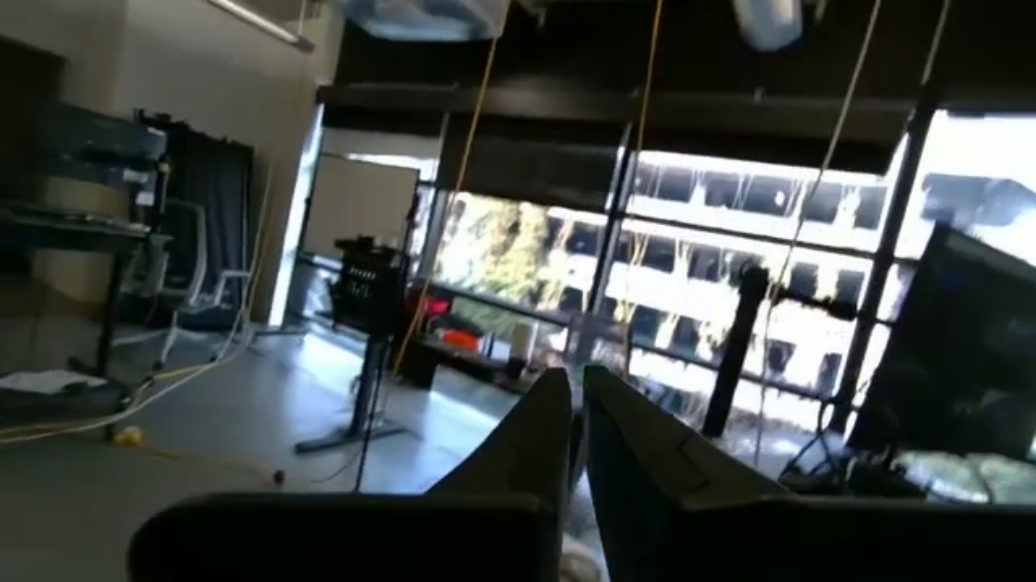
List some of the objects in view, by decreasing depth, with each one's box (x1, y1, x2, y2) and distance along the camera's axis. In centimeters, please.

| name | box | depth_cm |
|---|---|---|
| black window shade | [322, 105, 444, 137] | 412.2 |
| white whiteboard | [303, 155, 419, 259] | 407.0 |
| gray office chair | [113, 199, 251, 369] | 387.1 |
| black curtain | [142, 116, 254, 331] | 378.8 |
| black window shade | [437, 116, 620, 212] | 351.2 |
| black window shade | [644, 103, 908, 175] | 287.9 |
| orange object | [442, 330, 479, 352] | 287.1 |
| black desk | [400, 336, 505, 390] | 277.0 |
| black monitor stand | [295, 238, 406, 454] | 269.8 |
| black computer monitor | [34, 103, 167, 192] | 255.2 |
| yellow plug | [112, 427, 144, 448] | 243.3 |
| black computer monitor | [848, 225, 1036, 459] | 91.7 |

